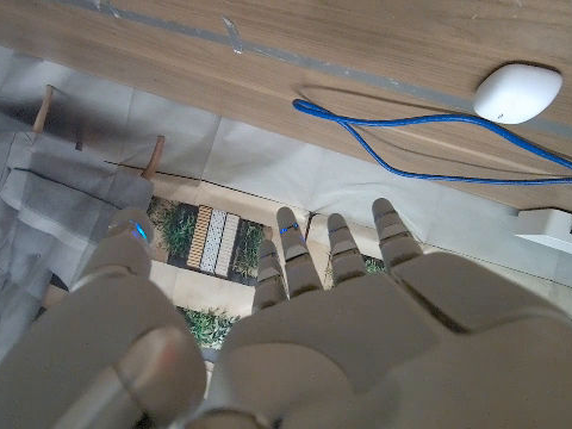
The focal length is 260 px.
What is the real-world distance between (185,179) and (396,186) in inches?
17.77

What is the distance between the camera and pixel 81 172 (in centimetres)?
61.7

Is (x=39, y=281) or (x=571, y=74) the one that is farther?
(x=39, y=281)

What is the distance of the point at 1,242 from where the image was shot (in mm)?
608

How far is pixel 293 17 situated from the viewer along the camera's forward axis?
24.4 centimetres

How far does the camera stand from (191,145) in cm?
60.0

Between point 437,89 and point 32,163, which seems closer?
point 437,89

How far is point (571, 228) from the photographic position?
1.550 ft

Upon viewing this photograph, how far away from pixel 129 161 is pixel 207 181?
221 mm

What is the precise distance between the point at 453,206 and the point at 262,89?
17.03 inches

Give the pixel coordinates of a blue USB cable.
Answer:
(412, 125)

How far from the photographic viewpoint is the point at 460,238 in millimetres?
559

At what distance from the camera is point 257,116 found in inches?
20.35

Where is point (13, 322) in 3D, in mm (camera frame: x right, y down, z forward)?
(-643, 234, 570)

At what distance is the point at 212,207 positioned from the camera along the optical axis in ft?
1.869

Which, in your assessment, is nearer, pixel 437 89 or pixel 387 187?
pixel 437 89

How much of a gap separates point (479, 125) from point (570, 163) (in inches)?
4.10

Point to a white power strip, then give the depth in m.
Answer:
[548, 227], 0.480 m

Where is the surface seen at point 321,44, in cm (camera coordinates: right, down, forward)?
(3.3, -15.2, 26.7)
